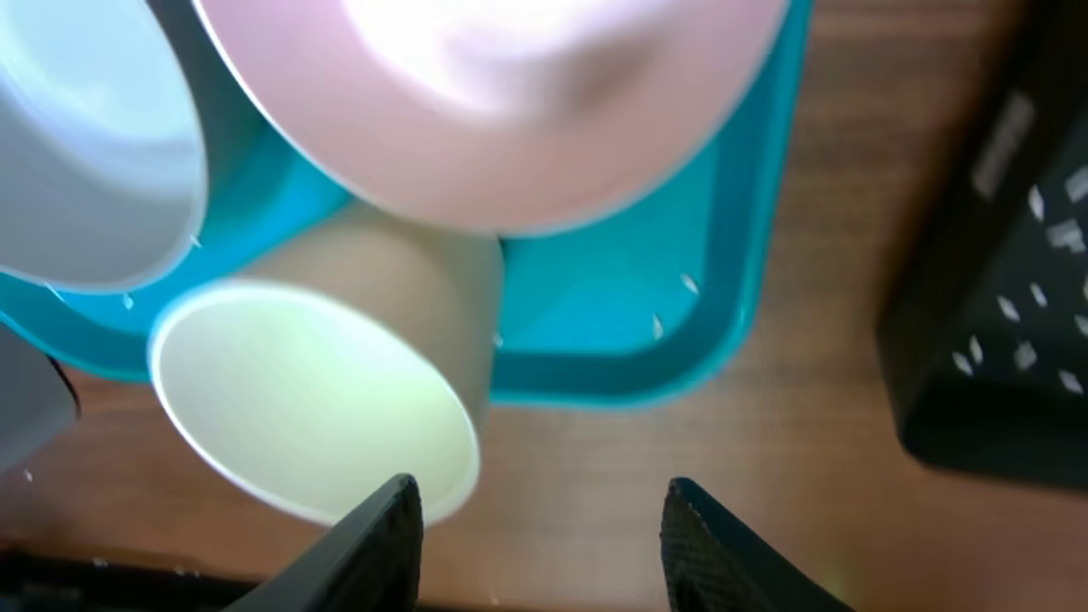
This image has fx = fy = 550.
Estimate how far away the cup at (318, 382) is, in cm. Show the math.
Actual size ≈ 7.8 cm
Opposite edges: (303, 517), (337, 216)
Size in pixels = √((337 − 303)² + (517 − 216)²) = 303 px
Distance from the camera = focal length × actual size / size in pixels = 550 × 7.8 / 303 = 14.2 cm
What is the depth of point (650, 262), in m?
0.186
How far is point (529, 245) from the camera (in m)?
0.188
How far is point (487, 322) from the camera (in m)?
0.151
